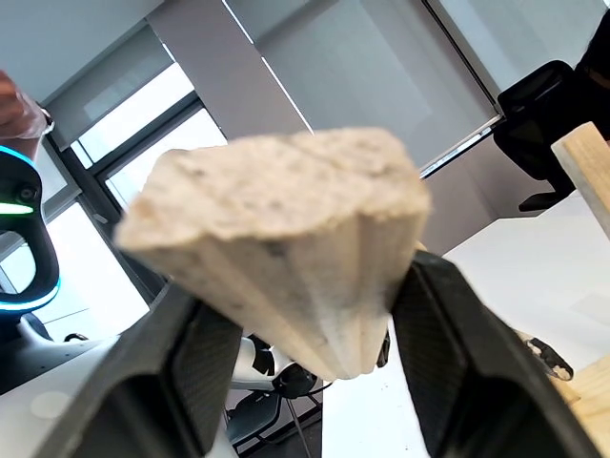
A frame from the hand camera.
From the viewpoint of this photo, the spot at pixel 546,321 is 42.4 cm away.
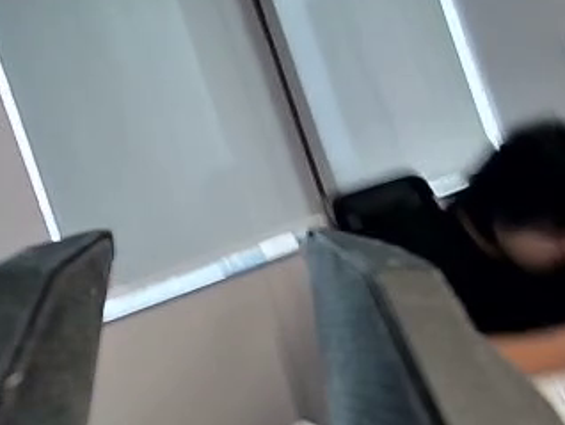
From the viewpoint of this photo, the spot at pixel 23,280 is 6.6 cm away.
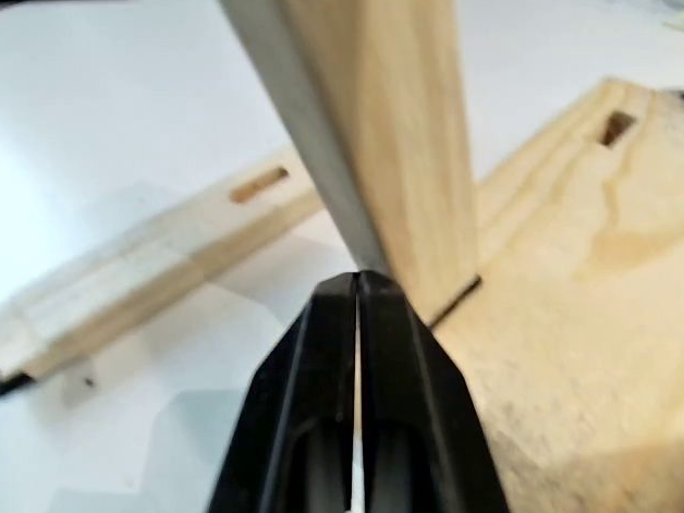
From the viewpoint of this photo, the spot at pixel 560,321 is 10.2 cm away.
